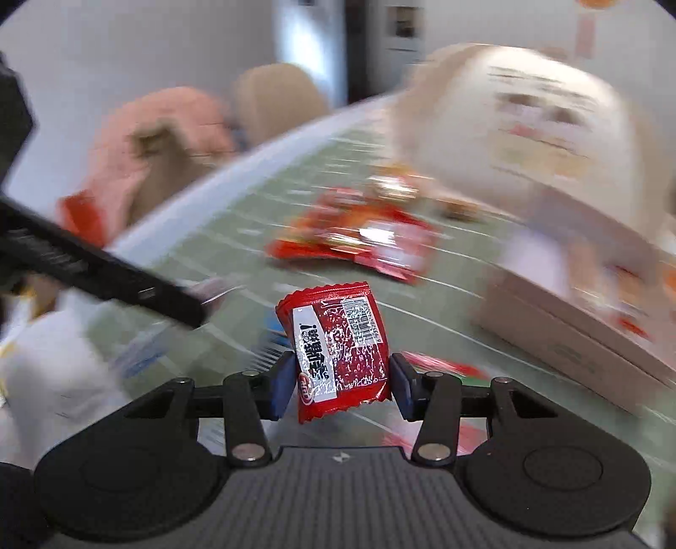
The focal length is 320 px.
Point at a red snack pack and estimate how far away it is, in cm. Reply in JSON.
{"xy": [334, 328], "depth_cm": 12.7}
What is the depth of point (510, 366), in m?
0.235
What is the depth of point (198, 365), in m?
0.240
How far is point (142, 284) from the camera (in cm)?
12.3
